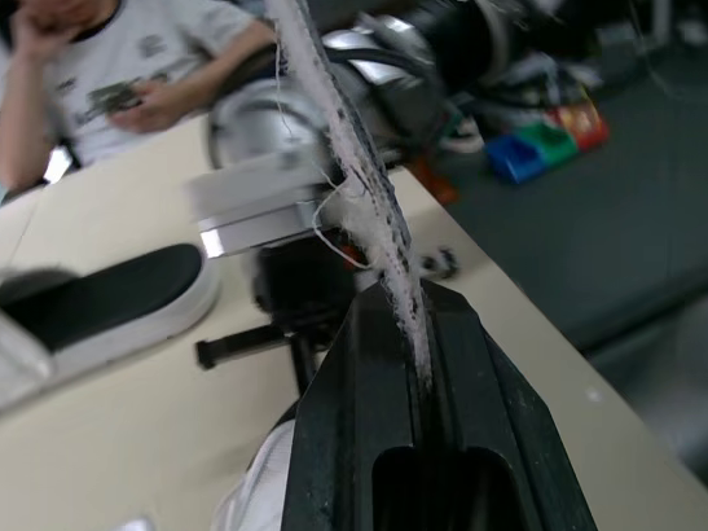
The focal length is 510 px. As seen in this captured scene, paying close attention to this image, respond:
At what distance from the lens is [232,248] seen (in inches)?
6.79

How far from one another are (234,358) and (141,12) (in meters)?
1.028

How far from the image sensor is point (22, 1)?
0.991m

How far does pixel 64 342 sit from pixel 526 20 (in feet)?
1.152

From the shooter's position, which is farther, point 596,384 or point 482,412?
point 596,384

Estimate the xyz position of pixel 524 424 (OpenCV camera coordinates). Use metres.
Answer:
(0.021, 0.020, 0.064)

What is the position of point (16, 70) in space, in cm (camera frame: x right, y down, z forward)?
(-67.0, -38.6, 99.7)

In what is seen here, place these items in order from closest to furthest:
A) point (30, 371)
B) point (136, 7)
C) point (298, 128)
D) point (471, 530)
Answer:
point (471, 530), point (298, 128), point (30, 371), point (136, 7)

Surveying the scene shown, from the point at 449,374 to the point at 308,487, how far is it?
0.022 metres

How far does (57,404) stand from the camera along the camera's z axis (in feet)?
1.148

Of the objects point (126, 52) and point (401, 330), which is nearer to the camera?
point (401, 330)

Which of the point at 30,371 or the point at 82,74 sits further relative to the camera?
the point at 82,74

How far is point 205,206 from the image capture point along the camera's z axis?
0.169 metres

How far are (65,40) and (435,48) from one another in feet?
3.427

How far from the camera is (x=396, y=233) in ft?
0.241

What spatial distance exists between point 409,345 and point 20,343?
13.22 inches

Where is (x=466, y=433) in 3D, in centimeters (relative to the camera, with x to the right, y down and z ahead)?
(1.3, 2.0, 6.1)

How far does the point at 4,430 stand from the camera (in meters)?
0.346

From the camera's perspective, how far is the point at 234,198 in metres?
0.170

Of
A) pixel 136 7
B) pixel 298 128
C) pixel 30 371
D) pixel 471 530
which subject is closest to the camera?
pixel 471 530

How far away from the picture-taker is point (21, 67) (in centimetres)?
99.8

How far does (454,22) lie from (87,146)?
1050 millimetres

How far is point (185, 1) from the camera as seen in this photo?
1041mm
